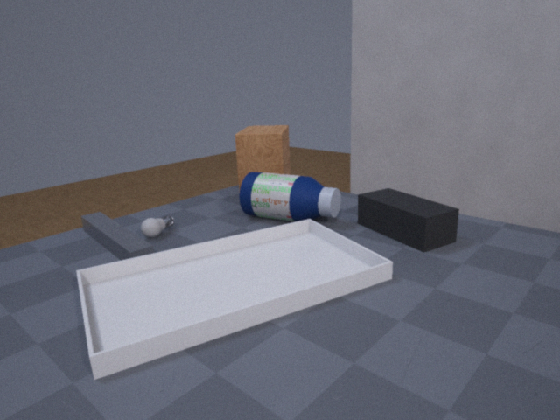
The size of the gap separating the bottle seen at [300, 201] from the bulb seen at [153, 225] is 7.0 cm.
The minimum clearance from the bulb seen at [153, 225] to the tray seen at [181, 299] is 6.8 cm.
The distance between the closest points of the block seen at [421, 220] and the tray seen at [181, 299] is 5.4 cm.
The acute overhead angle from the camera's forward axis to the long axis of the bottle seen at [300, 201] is 60 degrees.
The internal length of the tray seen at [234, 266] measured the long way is 20.2 cm.
